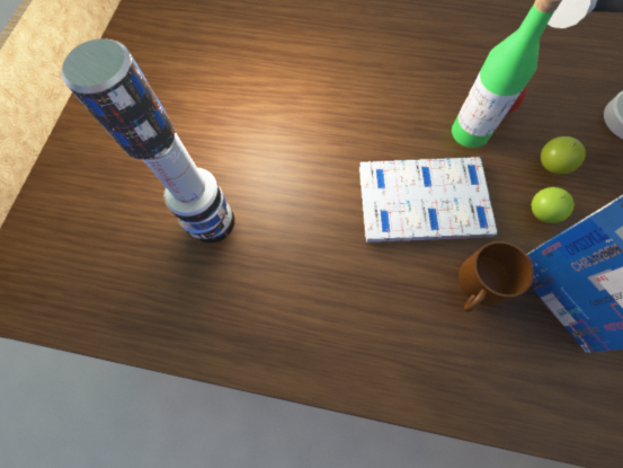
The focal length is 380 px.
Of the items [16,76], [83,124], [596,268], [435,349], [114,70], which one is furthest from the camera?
[83,124]

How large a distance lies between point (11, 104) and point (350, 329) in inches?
29.91

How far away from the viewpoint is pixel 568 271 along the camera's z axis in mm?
558

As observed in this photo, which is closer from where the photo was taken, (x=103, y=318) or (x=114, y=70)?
(x=114, y=70)

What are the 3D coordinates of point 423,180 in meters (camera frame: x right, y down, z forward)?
(0.213, -0.101, 0.717)

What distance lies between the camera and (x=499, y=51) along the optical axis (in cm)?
58.2

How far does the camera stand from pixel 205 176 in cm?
59.8

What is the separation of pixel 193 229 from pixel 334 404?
36.9 centimetres

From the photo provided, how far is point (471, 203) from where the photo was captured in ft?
2.287

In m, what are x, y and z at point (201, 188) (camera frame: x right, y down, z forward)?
(-0.167, -0.068, 0.569)

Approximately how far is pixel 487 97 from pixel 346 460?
1.107 metres

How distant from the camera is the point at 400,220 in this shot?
2.264 ft

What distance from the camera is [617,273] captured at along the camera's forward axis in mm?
481

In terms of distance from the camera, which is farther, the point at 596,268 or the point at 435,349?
the point at 435,349

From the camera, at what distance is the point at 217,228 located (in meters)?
0.657

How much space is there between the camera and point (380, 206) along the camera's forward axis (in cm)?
70.1

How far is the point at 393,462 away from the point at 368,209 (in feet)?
2.990
